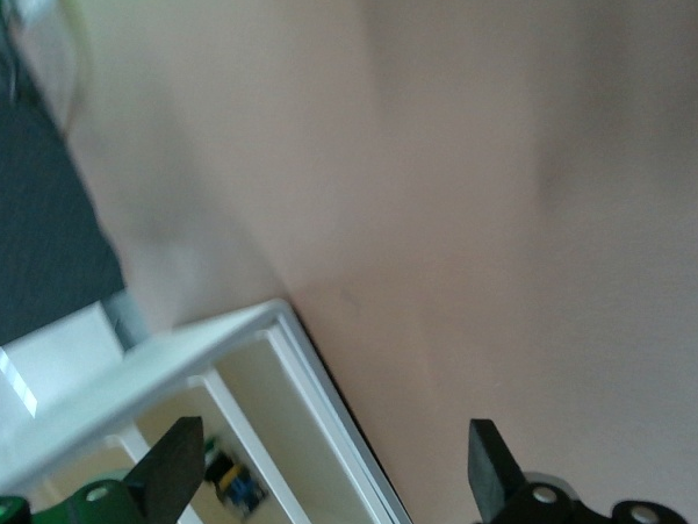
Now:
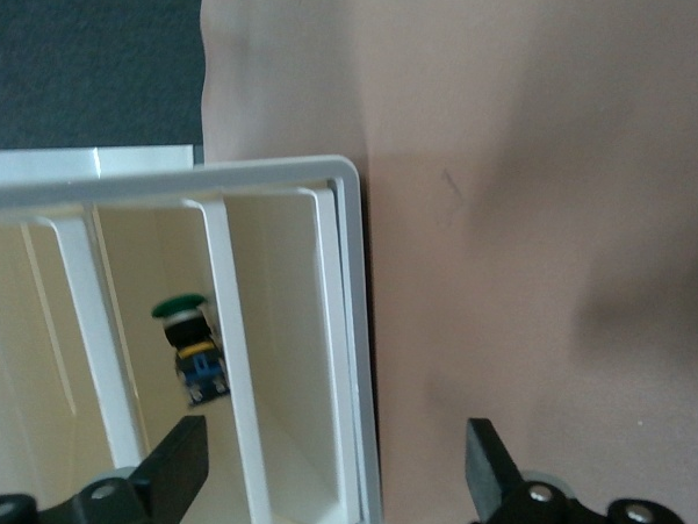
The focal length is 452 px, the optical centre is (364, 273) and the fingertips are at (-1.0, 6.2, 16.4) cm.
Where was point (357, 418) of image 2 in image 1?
[365, 468]
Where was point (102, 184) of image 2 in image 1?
[138, 401]
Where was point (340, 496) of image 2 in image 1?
out of view
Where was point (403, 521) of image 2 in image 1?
out of view
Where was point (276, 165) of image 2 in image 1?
[238, 328]
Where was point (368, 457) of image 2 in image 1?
[386, 493]
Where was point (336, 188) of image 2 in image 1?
[280, 320]
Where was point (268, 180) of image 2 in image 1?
[237, 339]
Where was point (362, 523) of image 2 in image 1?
out of view
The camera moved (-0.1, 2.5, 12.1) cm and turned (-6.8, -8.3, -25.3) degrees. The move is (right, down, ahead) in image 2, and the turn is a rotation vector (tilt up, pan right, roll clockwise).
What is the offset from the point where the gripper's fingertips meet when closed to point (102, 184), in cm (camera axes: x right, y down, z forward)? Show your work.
Match in image 1: (138, 401)
Lens distortion: small
Without the rotation = (138, 401) rotated by (6.8, 8.3, 25.3) degrees = (197, 254)
Shift in x = 197 - 102 = 95 px
Pixels from centre = 197 - 364 = -167 px
Depth = (focal length * move right - pixels from centre * move ahead) / shift = (452 * (-0.1) - (-167) * 12.1) / 95 = (-45.2 - (-2020.7)) / 95 = 1975.5 / 95 = 20.8 cm
Right of the camera = (x - centre x) * depth / focal length = (102 - 364) * 20.8 / 452 = -12.1 cm
Down from the camera = (y - centre y) * depth / focal length = (184 - 273) * 20.8 / 452 = -4.1 cm
From the fingertips = (right, down, depth) - fingertips = (-12.1, -4.1, 20.8) - (-1.0, 6.2, 16.4) = (-11.1, -10.3, 4.4) cm
If I closed now, would that point be between the fingertips? no
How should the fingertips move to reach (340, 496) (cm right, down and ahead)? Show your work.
Match in image 1: out of view, so can't triangulate
Depth: about 33.6 cm
Right of the camera = (x - centre x) * depth / focal length = (340 - 364) * 33.6 / 452 = -1.8 cm
Down from the camera = (y - centre y) * depth / focal length = (496 - 273) * 33.6 / 452 = 16.6 cm
From the fingertips = (right, down, depth) - fingertips = (-1.8, 16.6, 33.6) - (-1.0, 6.2, 16.4) = (-0.8, 10.4, 17.2) cm
If I closed now, would that point be between the fingertips? no
